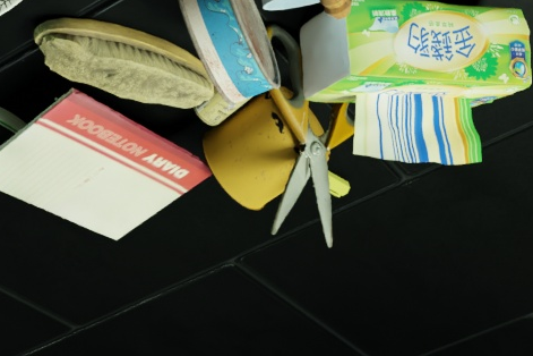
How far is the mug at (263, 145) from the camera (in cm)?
108.5
